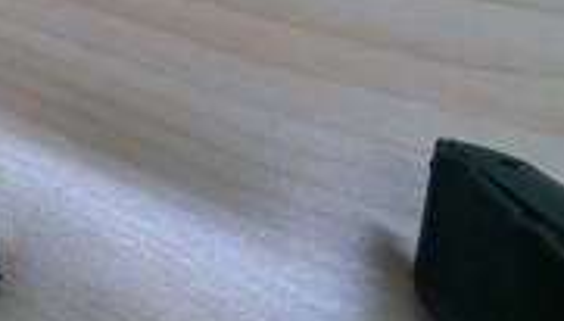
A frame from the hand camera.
The distance from the camera to pixel 116,63 is 12.2cm.
Of pixel 132,210 and pixel 244,23, the camera is closer to pixel 132,210.
Seen from the camera, pixel 437,154 lies at a depth of 9.3cm.
Pixel 210,160 appears at a camera distance of 11.5cm.
From the look of it, pixel 10,119 is 11.3cm from the camera.
Seen from the camera, pixel 381,73 lies at a depth of 13.0cm.
